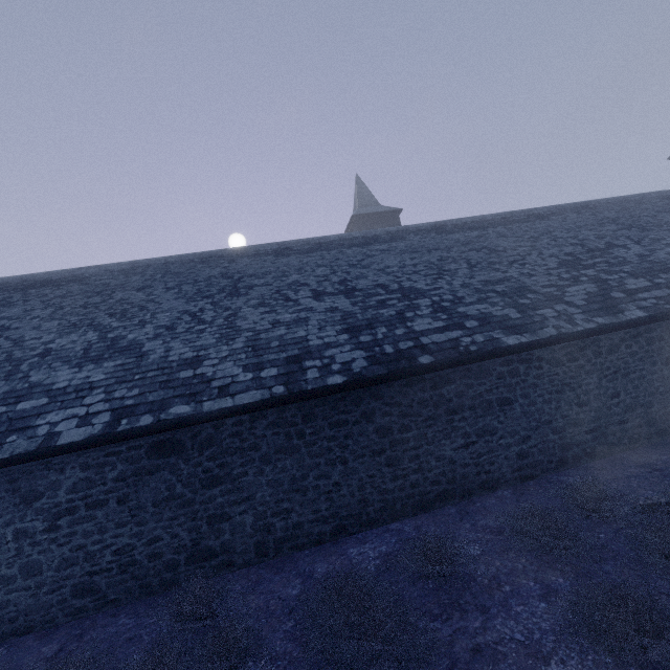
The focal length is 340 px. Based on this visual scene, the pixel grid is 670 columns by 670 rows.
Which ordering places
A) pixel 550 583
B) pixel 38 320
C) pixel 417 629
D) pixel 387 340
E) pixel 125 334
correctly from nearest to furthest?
1. pixel 417 629
2. pixel 550 583
3. pixel 387 340
4. pixel 125 334
5. pixel 38 320

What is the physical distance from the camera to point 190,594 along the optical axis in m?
4.79

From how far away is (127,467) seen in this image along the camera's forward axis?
6086 mm

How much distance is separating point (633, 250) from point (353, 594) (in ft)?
45.8

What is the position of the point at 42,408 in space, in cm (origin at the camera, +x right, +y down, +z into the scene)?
(-576, 145, 659)

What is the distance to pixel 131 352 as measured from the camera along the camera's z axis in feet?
26.2

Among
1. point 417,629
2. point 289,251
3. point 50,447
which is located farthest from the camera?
point 289,251

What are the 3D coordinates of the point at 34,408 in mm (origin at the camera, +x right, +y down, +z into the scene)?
(-5931, 1454, 6602)

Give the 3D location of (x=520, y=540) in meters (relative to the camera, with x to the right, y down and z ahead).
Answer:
(2.67, 2.96, 4.81)

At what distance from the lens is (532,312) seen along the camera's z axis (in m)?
8.63

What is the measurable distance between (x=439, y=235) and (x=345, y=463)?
450 inches

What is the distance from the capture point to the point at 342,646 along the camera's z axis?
3.47 metres

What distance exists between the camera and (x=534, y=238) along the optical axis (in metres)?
13.4

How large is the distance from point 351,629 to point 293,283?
8840 millimetres

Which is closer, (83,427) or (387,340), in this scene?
(83,427)

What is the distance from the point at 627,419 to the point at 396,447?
223 inches

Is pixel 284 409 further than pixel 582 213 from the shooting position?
No

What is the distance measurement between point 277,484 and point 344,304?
197 inches

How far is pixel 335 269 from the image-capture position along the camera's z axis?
11.8 m

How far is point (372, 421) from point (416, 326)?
277 cm

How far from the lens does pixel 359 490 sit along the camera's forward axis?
664 cm

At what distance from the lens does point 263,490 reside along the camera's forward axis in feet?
20.9

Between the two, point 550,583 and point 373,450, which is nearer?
point 550,583
